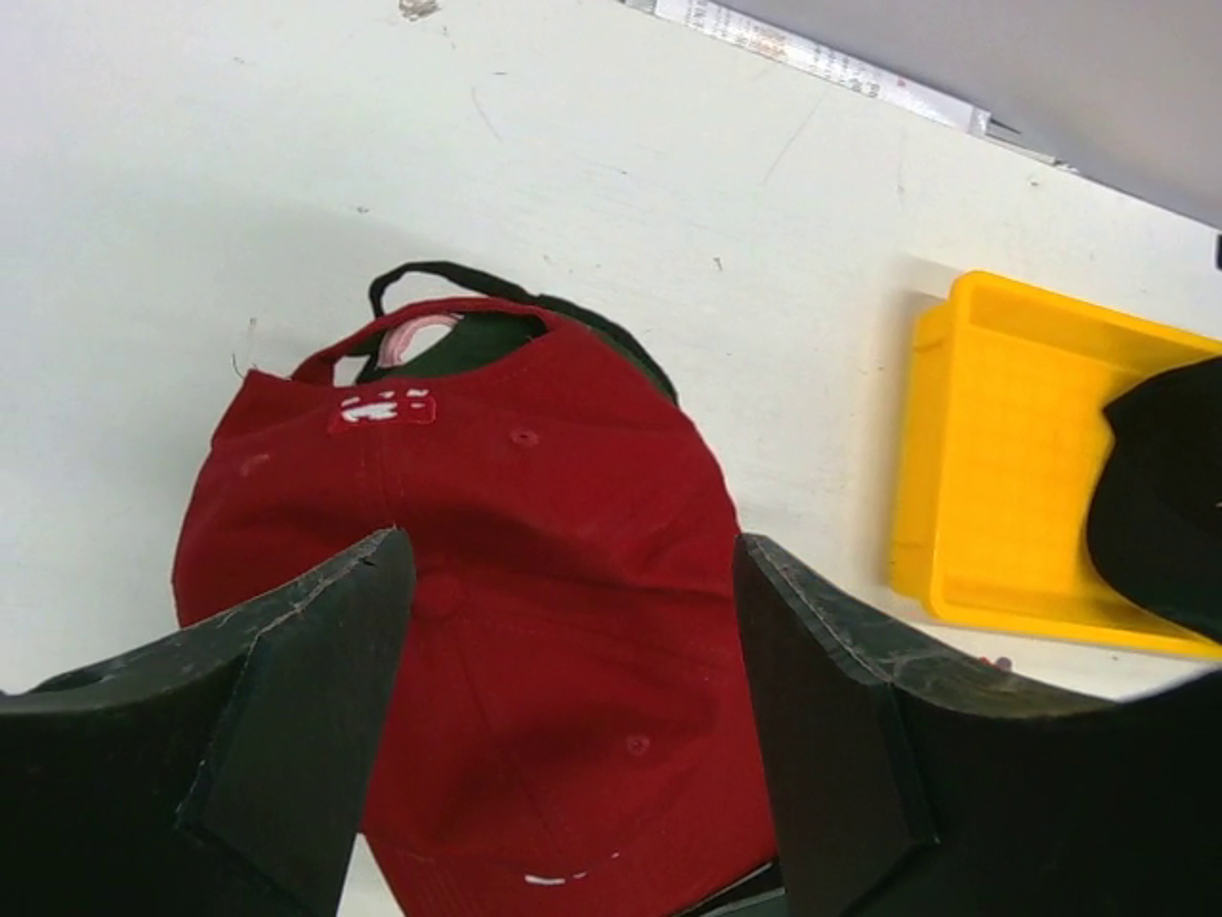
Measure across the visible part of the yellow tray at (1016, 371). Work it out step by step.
Physical size ≈ 24.7 cm
Edge pixels: (1051, 637), (1089, 305)
Size in the image = sqrt((1089 - 1051)^2 + (637 - 305)^2) = 334 px
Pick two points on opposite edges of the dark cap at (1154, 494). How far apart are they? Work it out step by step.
Physical size ≈ 18.8 cm
Edge pixels: (1154, 377), (1154, 612)
Size in the image = 612 - 377 = 235 px
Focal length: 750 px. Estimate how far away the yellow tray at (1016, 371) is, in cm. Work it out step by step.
Distance from the camera = focal length * physical size / size in the image = 750 * 24.7 / 334 = 55.5 cm
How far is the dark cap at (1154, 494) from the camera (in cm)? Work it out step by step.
Distance from the camera = focal length * physical size / size in the image = 750 * 18.8 / 235 = 60.0 cm
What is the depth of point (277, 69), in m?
0.47
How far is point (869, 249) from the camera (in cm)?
57.8
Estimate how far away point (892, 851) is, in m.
0.07
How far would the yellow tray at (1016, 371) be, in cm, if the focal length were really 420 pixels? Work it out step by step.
Distance from the camera = focal length * physical size / size in the image = 420 * 24.7 / 334 = 31.1 cm
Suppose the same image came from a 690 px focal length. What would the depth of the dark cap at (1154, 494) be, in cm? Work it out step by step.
Distance from the camera = focal length * physical size / size in the image = 690 * 18.8 / 235 = 55.2 cm
